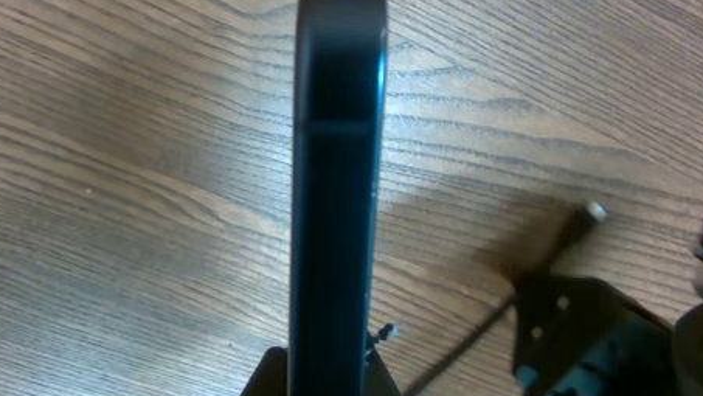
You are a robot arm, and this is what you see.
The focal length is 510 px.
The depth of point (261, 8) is 26.8 cm.
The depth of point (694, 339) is 16.2 cm.
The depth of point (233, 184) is 27.9 cm.
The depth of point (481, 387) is 34.2 cm.
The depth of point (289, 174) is 28.6 cm.
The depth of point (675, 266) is 36.5 cm.
